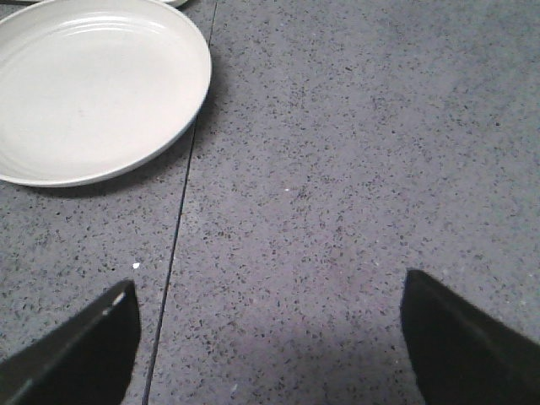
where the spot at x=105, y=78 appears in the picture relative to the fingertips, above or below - Above.
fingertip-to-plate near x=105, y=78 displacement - Left 13.4 centimeters; up 4.0 centimeters; forward 25.6 centimeters.
